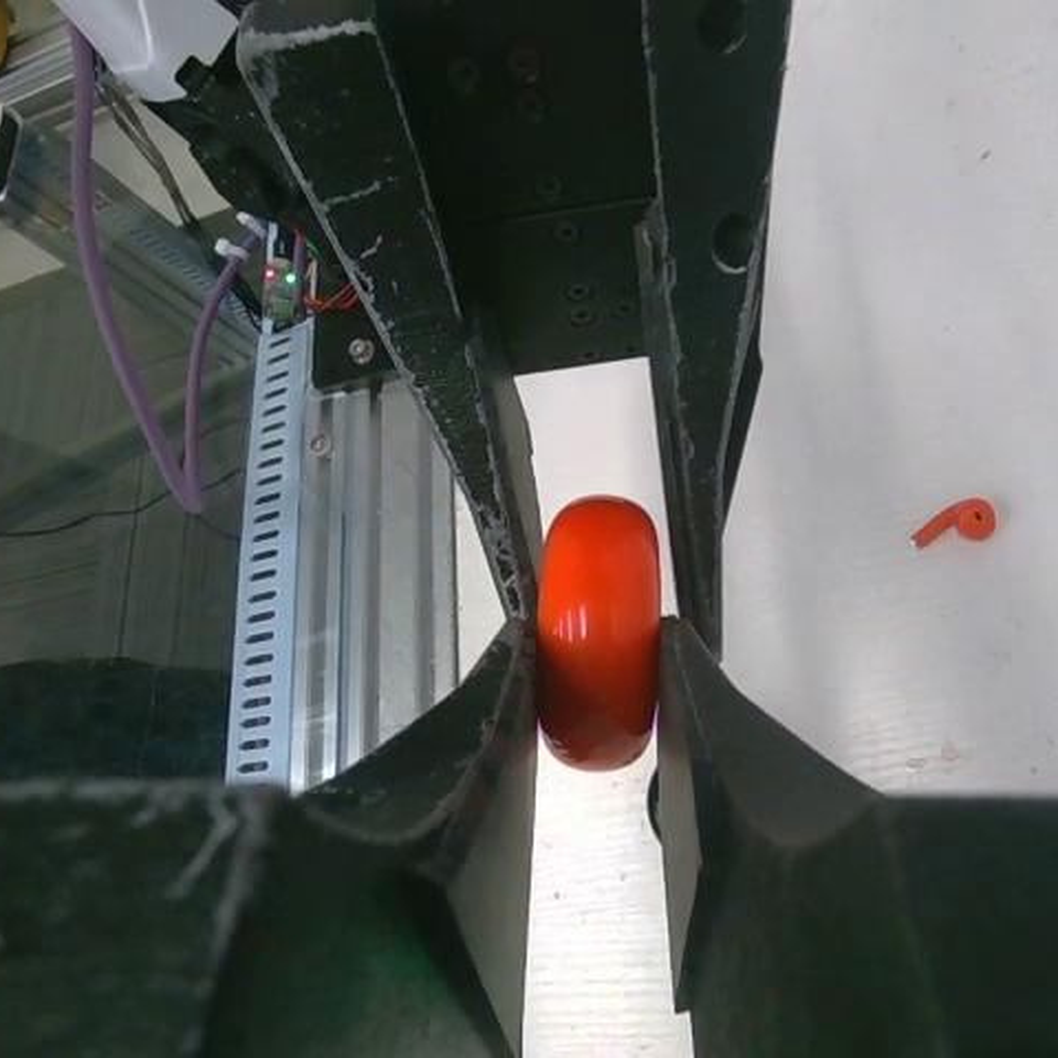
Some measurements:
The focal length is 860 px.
Judging by the image, how wide do you think the glossy red round disc is? 0.7 inches.
How big is the glossy red round disc along its longest side? 1.8 inches.
What's the range from the camera to the glossy red round disc? 5.2 inches.
